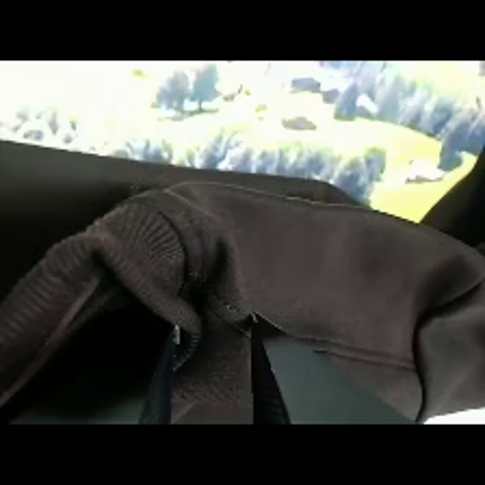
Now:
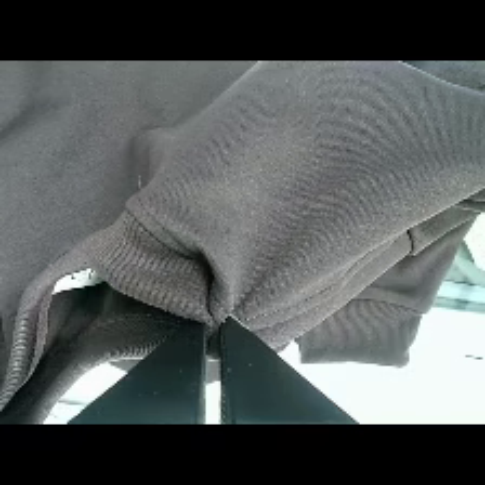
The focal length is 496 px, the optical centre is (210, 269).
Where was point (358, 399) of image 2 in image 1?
out of view
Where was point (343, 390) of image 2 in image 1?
out of view
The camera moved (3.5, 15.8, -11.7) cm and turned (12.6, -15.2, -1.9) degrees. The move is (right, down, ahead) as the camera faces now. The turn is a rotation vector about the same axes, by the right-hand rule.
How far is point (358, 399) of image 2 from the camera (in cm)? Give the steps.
Match in image 1: out of view, so can't triangulate
Estimated depth ≈ 44.1 cm
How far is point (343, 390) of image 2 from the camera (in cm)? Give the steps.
Match in image 1: out of view, so can't triangulate
Estimated depth ≈ 43.7 cm
